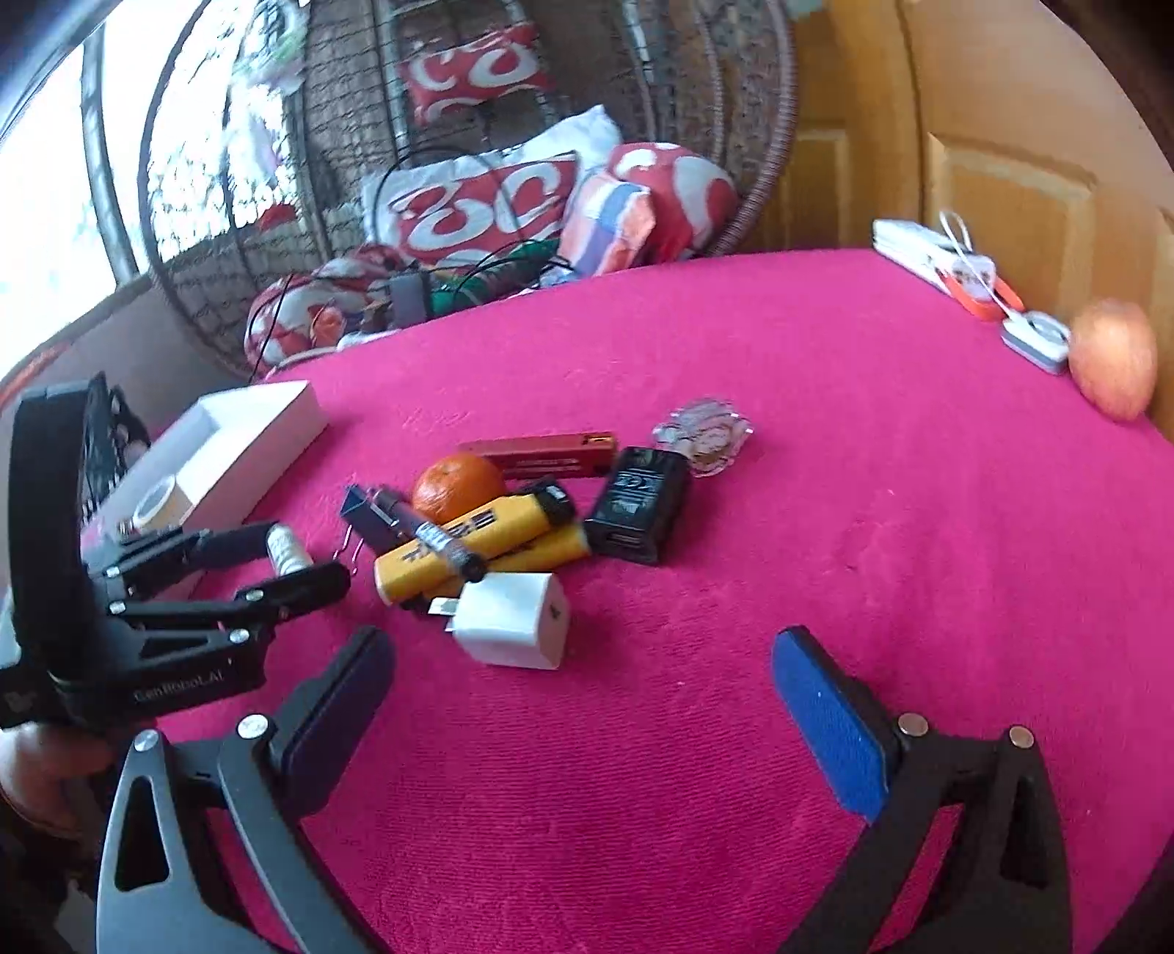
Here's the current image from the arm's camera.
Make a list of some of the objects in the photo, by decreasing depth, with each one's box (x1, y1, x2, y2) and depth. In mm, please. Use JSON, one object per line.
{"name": "white box", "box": [94, 381, 327, 599], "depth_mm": 340}
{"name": "red box", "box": [458, 432, 617, 479], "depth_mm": 199}
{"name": "clear plastic object", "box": [653, 398, 753, 476], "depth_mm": 184}
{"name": "yellow marker", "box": [424, 523, 591, 600], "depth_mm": 167}
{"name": "yellow marker", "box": [374, 481, 575, 605], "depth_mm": 161}
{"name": "black power adapter", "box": [583, 447, 690, 565], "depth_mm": 160}
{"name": "white power adapter", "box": [429, 572, 571, 670], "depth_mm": 129}
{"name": "black pen", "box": [372, 487, 487, 583], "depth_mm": 121}

